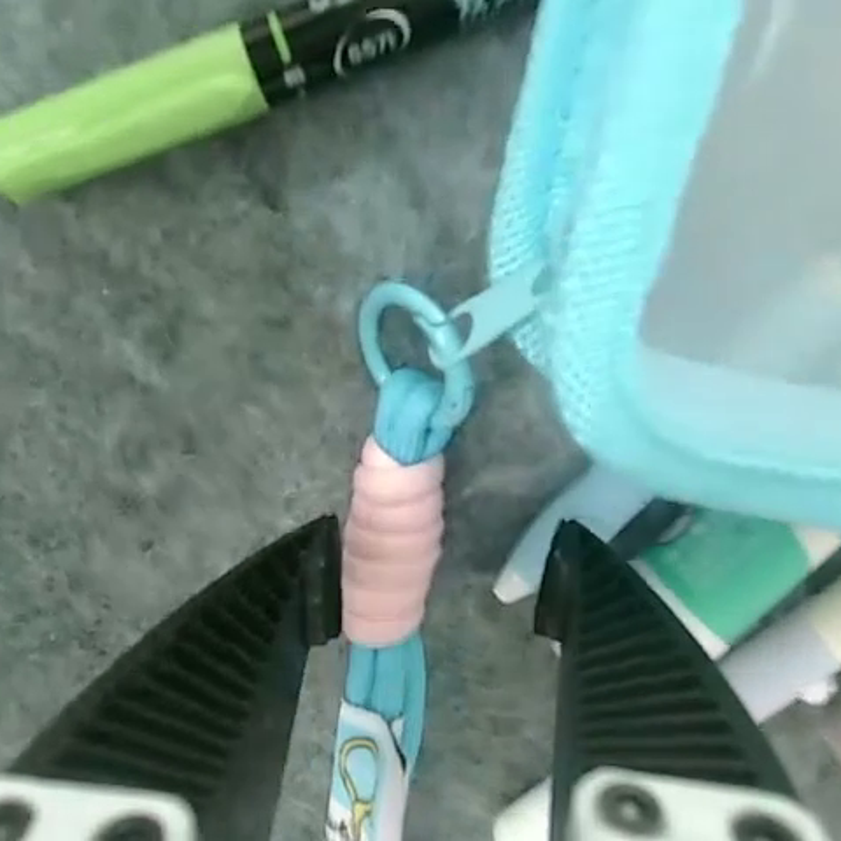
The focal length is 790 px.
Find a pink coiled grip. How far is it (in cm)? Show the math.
Pixel: (396, 526)
Edge pixels: (343, 537), (438, 553)
Span in the image = sqrt((438 - 343)^2 + (553 - 537)^2) = 96 px
Real span: about 1.6 cm
Depth = focal length * real span / span in the image = 790 * 1.6 / 96 = 13.2 cm
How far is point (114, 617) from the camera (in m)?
0.142
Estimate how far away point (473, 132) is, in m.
0.118
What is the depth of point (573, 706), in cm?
9.0
